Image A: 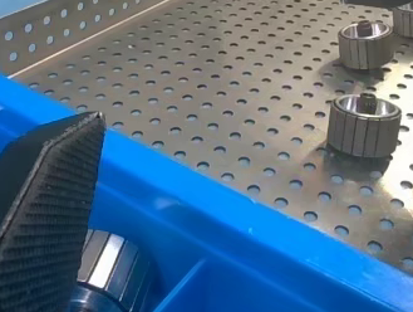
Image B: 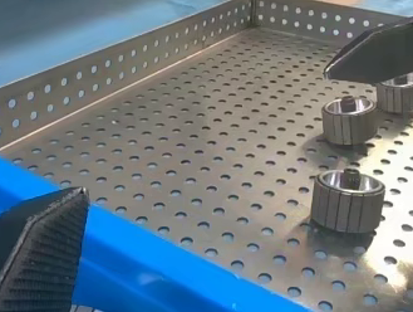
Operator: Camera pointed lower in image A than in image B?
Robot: Yes
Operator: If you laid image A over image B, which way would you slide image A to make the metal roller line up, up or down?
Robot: Down
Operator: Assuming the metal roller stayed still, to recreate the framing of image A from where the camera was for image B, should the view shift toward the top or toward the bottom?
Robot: Toward the bottom
